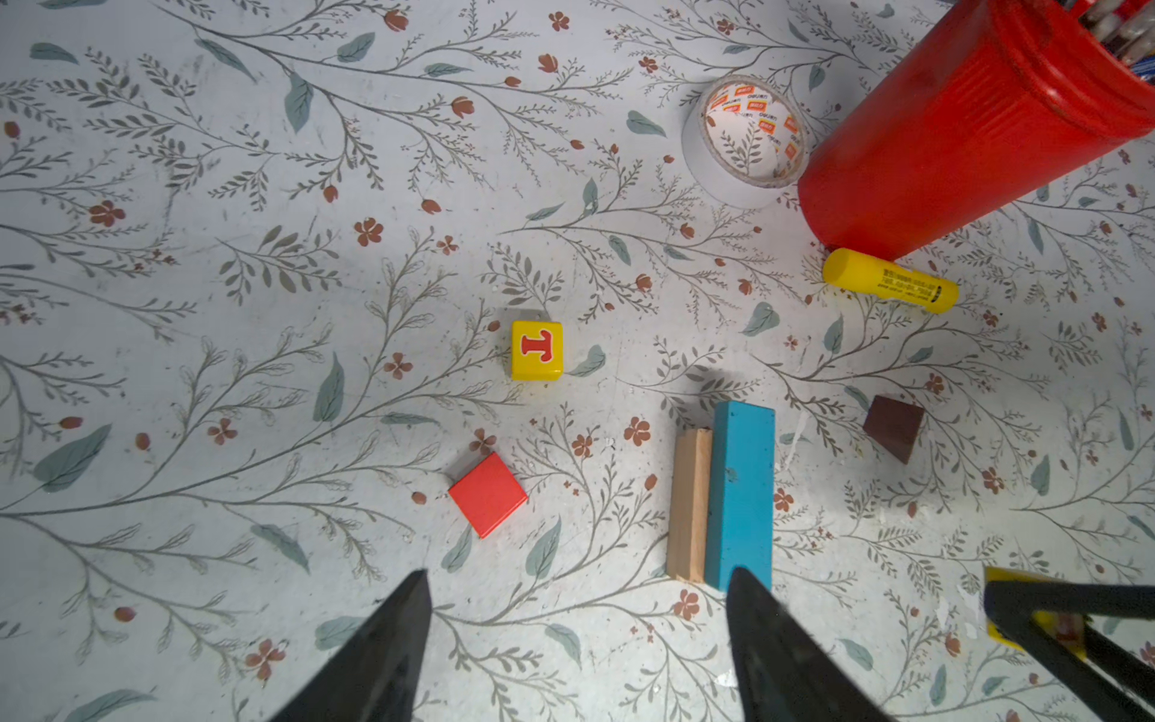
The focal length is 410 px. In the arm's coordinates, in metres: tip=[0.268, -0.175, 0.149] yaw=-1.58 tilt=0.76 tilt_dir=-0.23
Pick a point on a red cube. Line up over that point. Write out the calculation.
Red cube: pixel (487, 492)
Going straight down, the gripper lands at: (522, 531)
Gap right in the picture ≈ -0.020 m
Gap up in the picture ≈ 0.020 m
Picture right, in the arm's axes = (cos(yaw), sin(yaw)) = (cos(-1.58), sin(-1.58)) = (-0.009, -1.000)
Picture up, in the arm's axes = (-sin(yaw), cos(yaw)) = (1.000, -0.009)
Move = gap right × picture right + gap up × picture up = -0.020 × (-0.009, -1.000) + 0.020 × (1.000, -0.009) = (0.020, 0.020) m
New position = tip + move = (0.268, -0.175) + (0.020, 0.020) = (0.288, -0.155) m
Distance to move = √(0.020² + 0.020²) = 0.028 m
Lined up before the move (within 0.02 m)? 0.028 ≥ 0.02, so no
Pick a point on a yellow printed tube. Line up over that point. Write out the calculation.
Yellow printed tube: pixel (856, 272)
Going straight down, the gripper lands at: (522, 531)
Gap right in the picture ≈ 0.230 m
Gap up in the picture ≈ 0.157 m
Picture right, in the arm's axes = (cos(yaw), sin(yaw)) = (cos(-1.58), sin(-1.58)) = (-0.009, -1.000)
Picture up, in the arm's axes = (-sin(yaw), cos(yaw)) = (1.000, -0.009)
Move = gap right × picture right + gap up × picture up = 0.230 × (-0.009, -1.000) + 0.157 × (1.000, -0.009) = (0.155, -0.231) m
New position = tip + move = (0.268, -0.175) + (0.155, -0.231) = (0.423, -0.406) m
Distance to move = √(0.155² + (-0.231)²) = 0.278 m
Lined up before the move (within 0.02 m)? 0.278 ≥ 0.02, so no
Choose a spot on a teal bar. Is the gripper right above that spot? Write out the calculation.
Teal bar: pixel (740, 524)
Going straight down, the gripper lands at: (522, 531)
Gap right in the picture ≈ 0.106 m
Gap up in the picture ≈ 0.004 m
Picture right, in the arm's axes = (cos(yaw), sin(yaw)) = (cos(-1.58), sin(-1.58)) = (-0.009, -1.000)
Picture up, in the arm's axes = (-sin(yaw), cos(yaw)) = (1.000, -0.009)
Move = gap right × picture right + gap up × picture up = 0.106 × (-0.009, -1.000) + 0.004 × (1.000, -0.009) = (0.003, -0.106) m
New position = tip + move = (0.268, -0.175) + (0.003, -0.106) = (0.271, -0.281) m
Distance to move = √(0.003² + (-0.106)²) = 0.106 m
Lined up (within 0.02 m)? 0.106 ≥ 0.02, so no
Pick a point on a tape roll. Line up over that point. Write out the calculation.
Tape roll: pixel (743, 139)
Going straight down, the gripper lands at: (522, 531)
Gap right in the picture ≈ 0.168 m
Gap up in the picture ≈ 0.271 m
Picture right, in the arm's axes = (cos(yaw), sin(yaw)) = (cos(-1.58), sin(-1.58)) = (-0.009, -1.000)
Picture up, in the arm's axes = (-sin(yaw), cos(yaw)) = (1.000, -0.009)
Move = gap right × picture right + gap up × picture up = 0.168 × (-0.009, -1.000) + 0.271 × (1.000, -0.009) = (0.269, -0.170) m
New position = tip + move = (0.268, -0.175) + (0.269, -0.170) = (0.537, -0.345) m
Distance to move = √(0.269² + (-0.170)²) = 0.318 m
Lined up before the move (within 0.02 m)? 0.318 ≥ 0.02, so no
